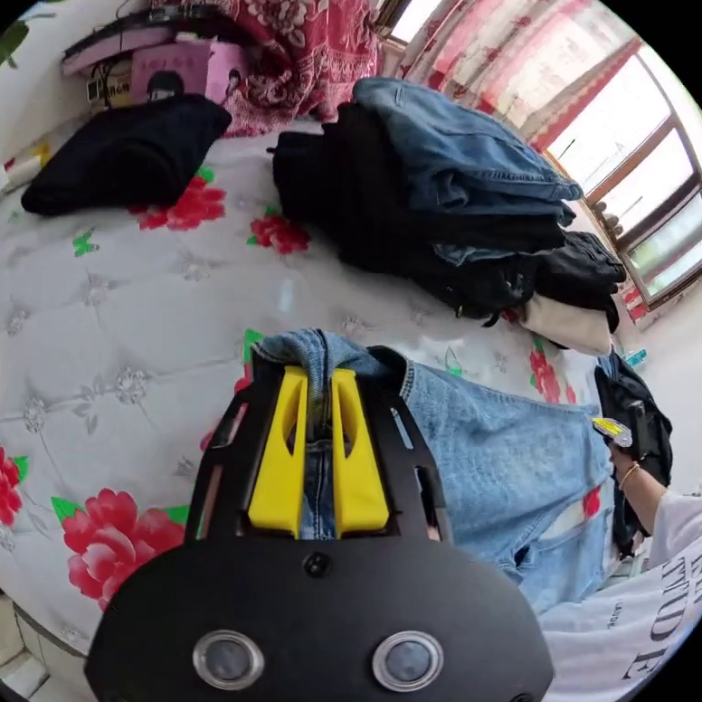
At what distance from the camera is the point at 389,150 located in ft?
0.730

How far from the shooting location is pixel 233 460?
6.9 cm

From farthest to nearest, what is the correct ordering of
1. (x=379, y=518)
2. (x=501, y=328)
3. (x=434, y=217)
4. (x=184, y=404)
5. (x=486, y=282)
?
1. (x=501, y=328)
2. (x=486, y=282)
3. (x=434, y=217)
4. (x=184, y=404)
5. (x=379, y=518)

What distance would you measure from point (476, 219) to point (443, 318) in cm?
14.7

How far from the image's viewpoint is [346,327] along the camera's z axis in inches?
10.79

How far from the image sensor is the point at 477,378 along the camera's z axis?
0.343 meters

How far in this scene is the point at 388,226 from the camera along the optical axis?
0.242m

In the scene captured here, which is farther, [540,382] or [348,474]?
[540,382]

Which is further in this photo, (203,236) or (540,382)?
(540,382)

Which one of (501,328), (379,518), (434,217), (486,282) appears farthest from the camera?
(501,328)

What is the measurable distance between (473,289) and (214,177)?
15.66 inches

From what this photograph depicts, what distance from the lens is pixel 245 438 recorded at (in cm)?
7.6

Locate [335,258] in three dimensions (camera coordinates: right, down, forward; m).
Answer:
(-0.019, -0.118, 0.313)

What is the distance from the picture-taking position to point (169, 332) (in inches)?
7.56

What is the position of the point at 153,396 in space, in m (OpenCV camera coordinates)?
(-0.161, 0.036, 0.166)

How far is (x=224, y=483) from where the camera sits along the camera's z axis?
0.203 ft

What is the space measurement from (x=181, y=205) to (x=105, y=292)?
0.492 ft

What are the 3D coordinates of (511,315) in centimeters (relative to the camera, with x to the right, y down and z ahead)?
(33.6, -7.7, 47.5)

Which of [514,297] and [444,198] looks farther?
[514,297]

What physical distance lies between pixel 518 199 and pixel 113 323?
44.9 cm

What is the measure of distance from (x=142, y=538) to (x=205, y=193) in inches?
15.54

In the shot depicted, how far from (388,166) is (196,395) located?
0.285m

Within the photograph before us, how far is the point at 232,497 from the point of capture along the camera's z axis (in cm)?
5.8
